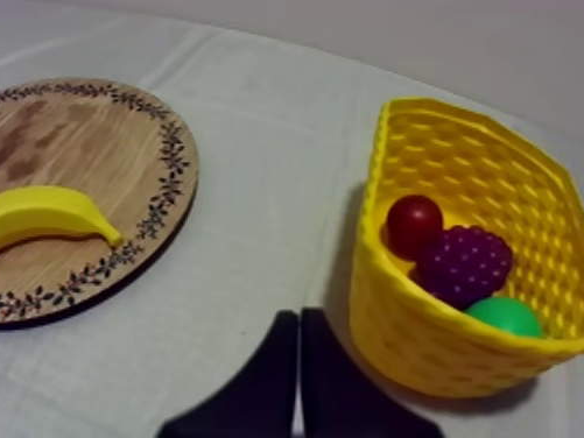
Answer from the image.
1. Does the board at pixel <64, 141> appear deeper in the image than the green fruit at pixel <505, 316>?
yes
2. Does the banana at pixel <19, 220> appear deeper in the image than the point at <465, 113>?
no
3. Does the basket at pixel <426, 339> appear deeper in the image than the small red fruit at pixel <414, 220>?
no
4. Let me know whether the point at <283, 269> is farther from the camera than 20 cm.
yes
